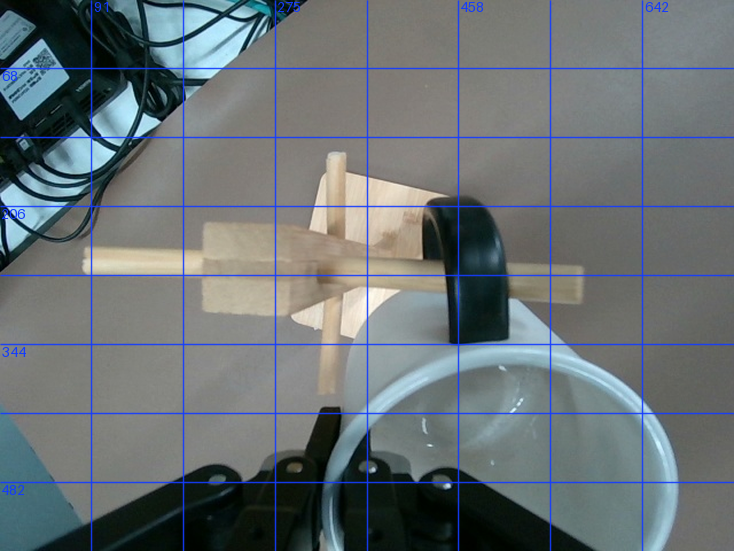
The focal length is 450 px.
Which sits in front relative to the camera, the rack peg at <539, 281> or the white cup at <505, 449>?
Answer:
rack peg
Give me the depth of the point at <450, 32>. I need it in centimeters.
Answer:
44
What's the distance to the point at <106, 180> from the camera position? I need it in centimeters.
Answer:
49
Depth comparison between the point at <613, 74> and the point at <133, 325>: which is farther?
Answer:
point at <133, 325>
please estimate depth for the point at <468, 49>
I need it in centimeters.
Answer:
44
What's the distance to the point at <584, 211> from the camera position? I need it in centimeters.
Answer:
43
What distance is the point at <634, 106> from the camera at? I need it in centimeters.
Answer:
42
